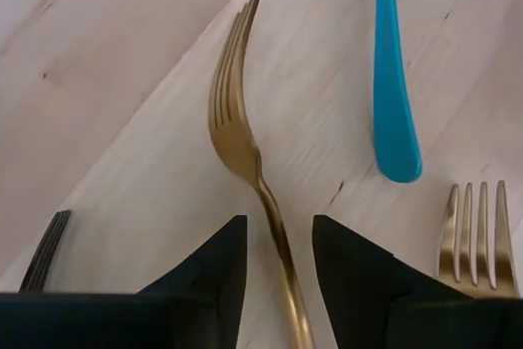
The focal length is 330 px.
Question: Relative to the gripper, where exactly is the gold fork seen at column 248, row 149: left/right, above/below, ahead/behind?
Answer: It needs 1.0 centimeters left, 2.5 centimeters up and 0.9 centimeters forward.

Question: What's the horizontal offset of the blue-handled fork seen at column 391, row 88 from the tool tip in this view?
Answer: That's 3.8 centimeters right.

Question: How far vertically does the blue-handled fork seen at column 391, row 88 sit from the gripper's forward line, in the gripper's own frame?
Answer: Estimate: 4.4 centimeters up.

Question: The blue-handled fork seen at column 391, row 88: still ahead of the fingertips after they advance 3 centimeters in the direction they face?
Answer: Nope

